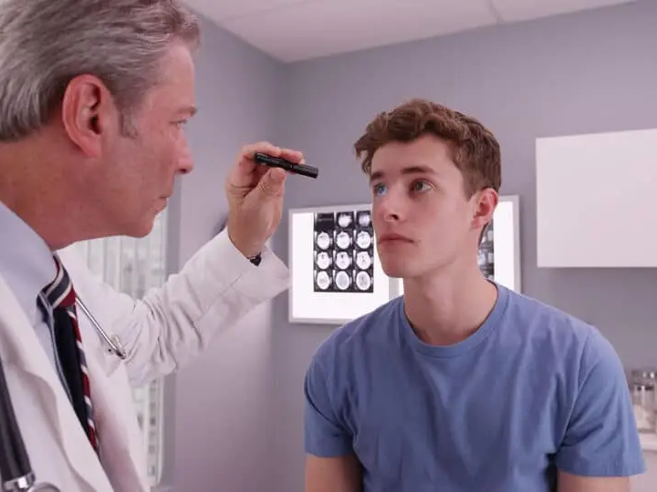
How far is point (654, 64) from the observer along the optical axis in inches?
107

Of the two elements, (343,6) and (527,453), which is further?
(343,6)

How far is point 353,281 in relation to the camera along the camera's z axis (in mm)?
3332

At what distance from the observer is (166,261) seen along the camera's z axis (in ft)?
9.46

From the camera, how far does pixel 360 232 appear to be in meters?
3.31

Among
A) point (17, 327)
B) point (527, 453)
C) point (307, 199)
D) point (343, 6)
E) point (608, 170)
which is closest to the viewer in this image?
point (17, 327)

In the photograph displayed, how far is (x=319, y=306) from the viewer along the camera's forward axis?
3.43 metres

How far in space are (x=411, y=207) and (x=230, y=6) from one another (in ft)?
6.50

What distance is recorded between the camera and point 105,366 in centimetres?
102

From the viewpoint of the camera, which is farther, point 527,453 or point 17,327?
point 527,453

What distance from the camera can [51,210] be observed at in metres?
0.79

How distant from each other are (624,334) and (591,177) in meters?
0.77

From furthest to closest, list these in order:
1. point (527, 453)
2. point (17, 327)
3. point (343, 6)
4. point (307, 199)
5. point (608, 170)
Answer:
1. point (307, 199)
2. point (343, 6)
3. point (608, 170)
4. point (527, 453)
5. point (17, 327)

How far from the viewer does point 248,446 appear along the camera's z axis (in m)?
3.29

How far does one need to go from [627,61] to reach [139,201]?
2.65 metres

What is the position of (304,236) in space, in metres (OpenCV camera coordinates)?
(-0.14, -0.06, 3.50)

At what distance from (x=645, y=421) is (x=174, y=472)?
2063 mm

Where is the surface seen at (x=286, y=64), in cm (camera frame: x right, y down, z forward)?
(-25, -111, 366)

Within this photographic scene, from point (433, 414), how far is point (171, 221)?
1.95 m

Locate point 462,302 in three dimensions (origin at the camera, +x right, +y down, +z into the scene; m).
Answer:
(0.30, 0.13, 1.34)

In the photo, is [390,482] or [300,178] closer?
[390,482]

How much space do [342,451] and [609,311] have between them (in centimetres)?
183

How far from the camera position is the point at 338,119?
347cm
